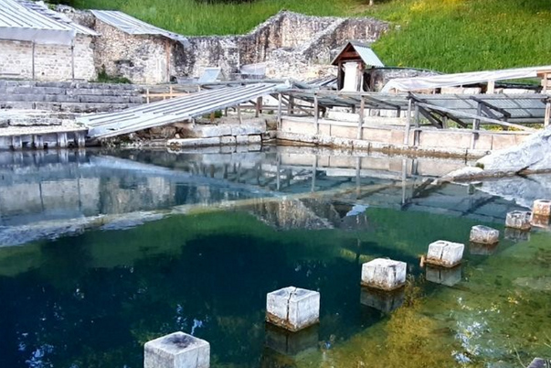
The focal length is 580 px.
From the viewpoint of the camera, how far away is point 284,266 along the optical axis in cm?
744

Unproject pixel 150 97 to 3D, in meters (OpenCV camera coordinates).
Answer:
(-4.90, -3.38, 22.46)

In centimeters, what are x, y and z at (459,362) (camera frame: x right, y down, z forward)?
(155, 150, 488)

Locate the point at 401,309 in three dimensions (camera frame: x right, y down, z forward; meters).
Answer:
(1.31, 1.31, 6.03)

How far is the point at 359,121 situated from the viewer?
18.8m

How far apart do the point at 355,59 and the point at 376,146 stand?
6.75m

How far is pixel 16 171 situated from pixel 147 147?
5.03 m

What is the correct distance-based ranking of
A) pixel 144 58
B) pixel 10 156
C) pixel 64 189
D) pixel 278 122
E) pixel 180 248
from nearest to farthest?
1. pixel 180 248
2. pixel 64 189
3. pixel 10 156
4. pixel 278 122
5. pixel 144 58

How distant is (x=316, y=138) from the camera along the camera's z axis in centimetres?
1979

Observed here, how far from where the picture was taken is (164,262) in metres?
7.58

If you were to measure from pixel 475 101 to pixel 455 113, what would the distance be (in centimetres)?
65

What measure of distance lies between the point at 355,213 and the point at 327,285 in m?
3.78

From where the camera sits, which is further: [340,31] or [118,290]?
[340,31]

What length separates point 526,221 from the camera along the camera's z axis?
9.05 m

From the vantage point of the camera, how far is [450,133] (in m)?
17.1

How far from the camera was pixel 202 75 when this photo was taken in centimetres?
2821

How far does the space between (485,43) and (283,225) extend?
1950 cm

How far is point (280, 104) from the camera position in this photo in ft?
67.4

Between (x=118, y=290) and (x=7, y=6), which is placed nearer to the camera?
(x=118, y=290)

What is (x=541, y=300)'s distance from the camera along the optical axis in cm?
623

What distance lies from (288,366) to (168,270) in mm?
2833

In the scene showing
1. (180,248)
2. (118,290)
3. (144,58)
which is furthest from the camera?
(144,58)

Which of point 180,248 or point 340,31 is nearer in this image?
point 180,248
